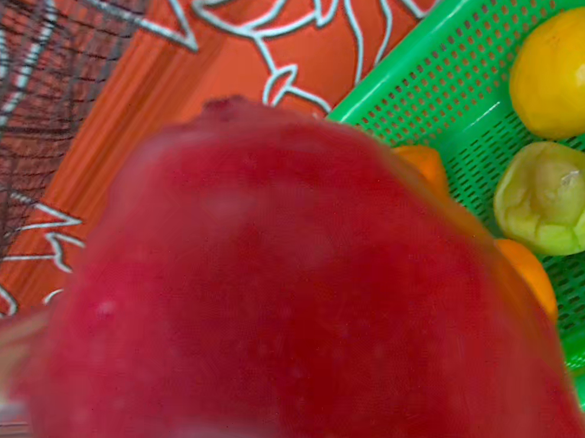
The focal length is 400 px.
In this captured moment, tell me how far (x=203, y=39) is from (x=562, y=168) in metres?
0.308

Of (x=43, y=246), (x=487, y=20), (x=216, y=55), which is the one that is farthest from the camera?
(x=43, y=246)

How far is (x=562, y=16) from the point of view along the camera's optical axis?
24.9 centimetres

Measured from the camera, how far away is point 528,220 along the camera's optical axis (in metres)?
0.241

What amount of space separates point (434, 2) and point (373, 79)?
5.77 inches

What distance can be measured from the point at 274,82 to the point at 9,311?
440 millimetres

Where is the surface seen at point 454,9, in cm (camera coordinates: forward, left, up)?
(29.0, -12.1, 14.4)

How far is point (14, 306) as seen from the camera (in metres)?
0.549

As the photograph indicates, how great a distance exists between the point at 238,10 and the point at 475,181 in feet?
0.823

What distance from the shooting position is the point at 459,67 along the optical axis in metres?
0.319

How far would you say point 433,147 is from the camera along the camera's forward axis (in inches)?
14.49

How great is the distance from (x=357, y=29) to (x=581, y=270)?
29.1 cm

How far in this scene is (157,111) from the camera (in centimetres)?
41.4

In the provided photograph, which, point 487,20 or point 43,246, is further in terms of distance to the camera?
point 43,246

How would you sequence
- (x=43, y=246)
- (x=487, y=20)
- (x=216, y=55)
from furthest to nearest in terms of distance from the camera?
(x=43, y=246), (x=216, y=55), (x=487, y=20)

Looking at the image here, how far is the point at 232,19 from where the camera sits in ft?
1.217

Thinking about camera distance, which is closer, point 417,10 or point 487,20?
point 487,20

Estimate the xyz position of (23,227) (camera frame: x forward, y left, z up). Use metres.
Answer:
(0.469, 0.286, -0.011)

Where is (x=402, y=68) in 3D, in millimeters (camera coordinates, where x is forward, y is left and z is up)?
(315, -89, 112)

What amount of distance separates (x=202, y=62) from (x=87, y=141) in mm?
136

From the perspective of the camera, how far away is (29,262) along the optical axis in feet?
1.652

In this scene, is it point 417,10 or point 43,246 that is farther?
point 43,246

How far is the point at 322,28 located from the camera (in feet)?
1.295
